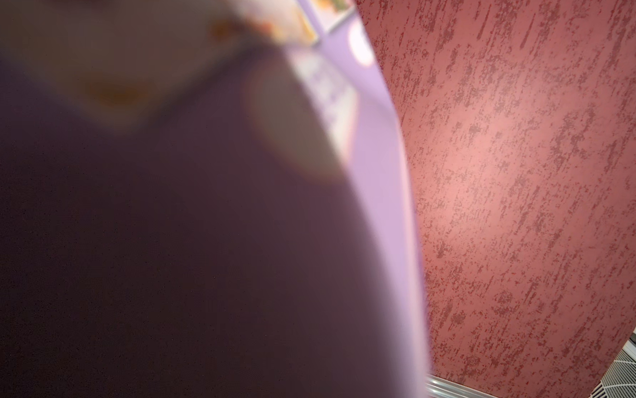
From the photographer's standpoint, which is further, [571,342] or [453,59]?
[571,342]

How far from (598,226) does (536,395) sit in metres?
0.458

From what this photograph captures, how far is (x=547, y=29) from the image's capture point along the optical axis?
47.9cm

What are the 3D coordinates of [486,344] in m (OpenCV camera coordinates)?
(0.452, 0.363, 0.664)

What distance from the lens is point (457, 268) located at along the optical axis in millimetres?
627

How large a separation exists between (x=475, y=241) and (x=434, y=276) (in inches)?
5.11

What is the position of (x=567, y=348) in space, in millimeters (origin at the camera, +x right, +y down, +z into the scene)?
(632, 352, 630)

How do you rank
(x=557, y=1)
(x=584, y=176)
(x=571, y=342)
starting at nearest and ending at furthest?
1. (x=557, y=1)
2. (x=584, y=176)
3. (x=571, y=342)

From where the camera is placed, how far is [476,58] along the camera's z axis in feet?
1.679

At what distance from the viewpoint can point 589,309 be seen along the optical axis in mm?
597

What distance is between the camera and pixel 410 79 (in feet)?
1.779

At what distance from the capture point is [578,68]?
0.487m

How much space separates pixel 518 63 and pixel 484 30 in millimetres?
96

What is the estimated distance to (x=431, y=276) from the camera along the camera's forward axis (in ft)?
2.113

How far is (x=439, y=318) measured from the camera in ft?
2.193

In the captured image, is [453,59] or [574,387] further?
[574,387]

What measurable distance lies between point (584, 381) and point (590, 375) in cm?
2.2

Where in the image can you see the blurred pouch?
(378,147)
